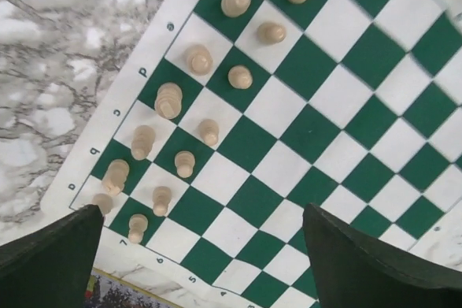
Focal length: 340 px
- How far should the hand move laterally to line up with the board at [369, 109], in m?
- Should be 0.131m to the right.
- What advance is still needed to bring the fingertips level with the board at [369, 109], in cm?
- 13.1cm from the fingertips.
